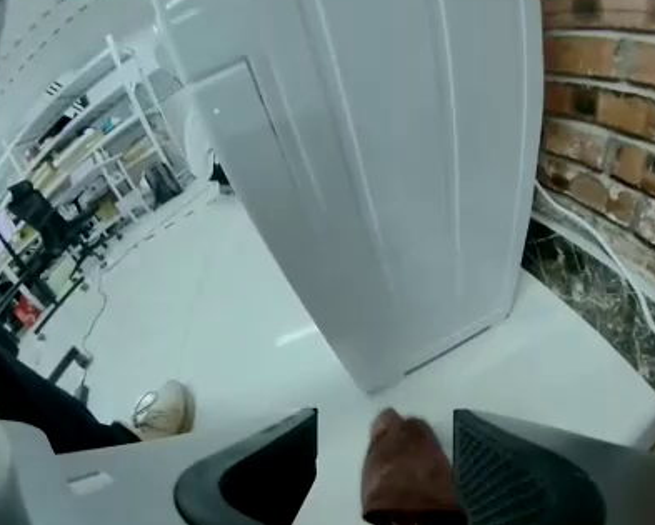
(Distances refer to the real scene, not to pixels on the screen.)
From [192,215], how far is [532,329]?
1.93m

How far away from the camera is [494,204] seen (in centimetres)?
22.0

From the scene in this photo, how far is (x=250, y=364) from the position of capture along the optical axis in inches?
19.12

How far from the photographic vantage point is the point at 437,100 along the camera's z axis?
6.36 inches

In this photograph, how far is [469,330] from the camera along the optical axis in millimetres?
331

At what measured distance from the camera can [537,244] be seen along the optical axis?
0.35m

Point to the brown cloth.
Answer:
(404, 494)

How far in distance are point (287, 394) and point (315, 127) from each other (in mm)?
396

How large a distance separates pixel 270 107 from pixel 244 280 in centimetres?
64.8

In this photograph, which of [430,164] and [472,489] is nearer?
[472,489]

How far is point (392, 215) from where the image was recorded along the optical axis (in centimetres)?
20.8

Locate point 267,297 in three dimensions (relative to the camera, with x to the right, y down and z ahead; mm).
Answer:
(-151, 86, 637)

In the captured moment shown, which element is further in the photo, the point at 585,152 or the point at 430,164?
the point at 585,152

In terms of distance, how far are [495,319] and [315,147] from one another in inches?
14.22

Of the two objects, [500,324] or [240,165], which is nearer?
[240,165]

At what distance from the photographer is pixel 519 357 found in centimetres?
29.0

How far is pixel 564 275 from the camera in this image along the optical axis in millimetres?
300

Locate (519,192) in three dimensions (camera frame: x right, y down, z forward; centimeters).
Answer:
(19.9, -8.1, 21.8)
